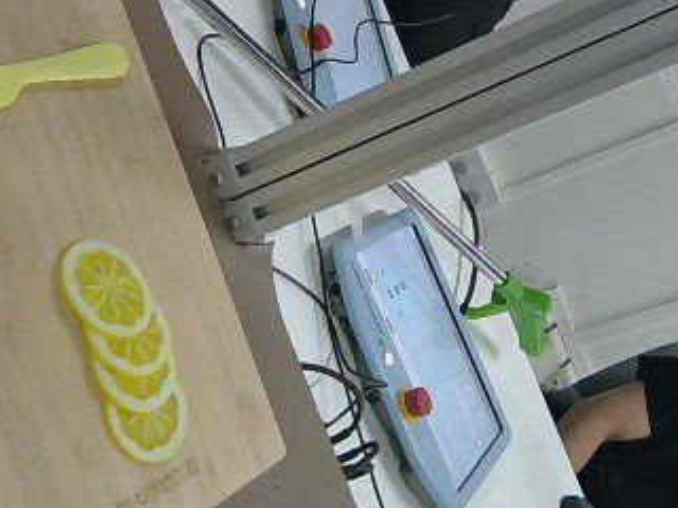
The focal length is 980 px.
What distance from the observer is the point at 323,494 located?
691 mm

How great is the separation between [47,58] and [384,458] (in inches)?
21.50

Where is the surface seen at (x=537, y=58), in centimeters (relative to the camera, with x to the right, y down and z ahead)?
(11.8, -11.6, 57.0)

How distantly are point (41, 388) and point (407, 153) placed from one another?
258 mm

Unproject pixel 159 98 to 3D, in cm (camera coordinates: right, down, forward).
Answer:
(-12.1, -10.5, 66.5)

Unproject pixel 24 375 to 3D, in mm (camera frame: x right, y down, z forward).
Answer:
(-150, 58, 489)

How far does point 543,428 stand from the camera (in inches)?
52.42

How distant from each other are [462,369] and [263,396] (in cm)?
51.2

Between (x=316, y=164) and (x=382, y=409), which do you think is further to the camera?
(x=382, y=409)

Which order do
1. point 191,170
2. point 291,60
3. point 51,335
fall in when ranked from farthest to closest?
1. point 291,60
2. point 191,170
3. point 51,335

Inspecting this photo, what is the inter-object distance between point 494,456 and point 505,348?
24.4 cm

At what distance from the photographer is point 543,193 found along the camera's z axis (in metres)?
2.570

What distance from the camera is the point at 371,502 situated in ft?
3.014

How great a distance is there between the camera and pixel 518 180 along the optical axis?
2.593m

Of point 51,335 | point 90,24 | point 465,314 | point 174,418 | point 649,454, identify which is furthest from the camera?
point 649,454

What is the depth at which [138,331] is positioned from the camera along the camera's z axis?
54.5cm

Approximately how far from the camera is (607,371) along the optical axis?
1.789 meters

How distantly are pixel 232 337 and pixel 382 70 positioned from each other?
0.646 m

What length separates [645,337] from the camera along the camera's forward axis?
253.2cm

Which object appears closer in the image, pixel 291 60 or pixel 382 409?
pixel 382 409

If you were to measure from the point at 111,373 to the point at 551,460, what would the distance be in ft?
3.012

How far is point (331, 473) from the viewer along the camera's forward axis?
0.705 meters

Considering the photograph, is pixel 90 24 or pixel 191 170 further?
pixel 191 170
